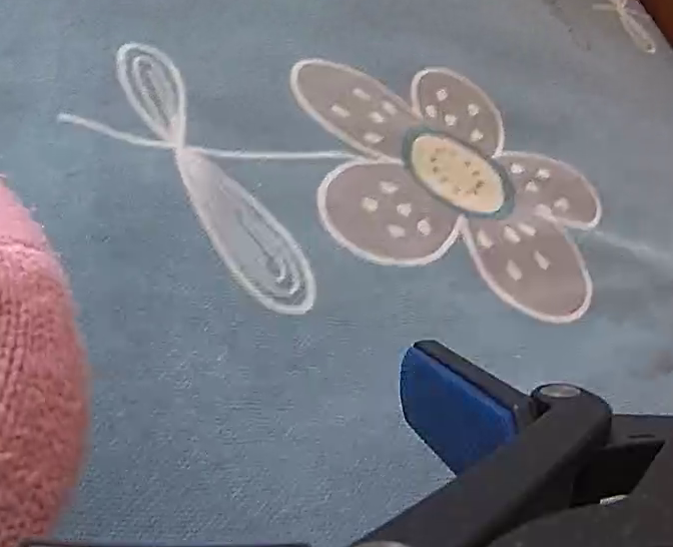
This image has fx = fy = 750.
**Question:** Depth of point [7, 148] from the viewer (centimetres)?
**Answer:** 22.4 centimetres, roughly.

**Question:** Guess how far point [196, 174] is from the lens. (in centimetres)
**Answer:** Close to 25.5 centimetres.

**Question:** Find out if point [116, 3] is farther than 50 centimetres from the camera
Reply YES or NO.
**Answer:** NO

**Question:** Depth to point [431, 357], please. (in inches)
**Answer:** About 5.2 inches.

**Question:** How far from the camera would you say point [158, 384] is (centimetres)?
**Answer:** Close to 20.3 centimetres.

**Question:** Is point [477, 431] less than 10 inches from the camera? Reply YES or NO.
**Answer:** YES

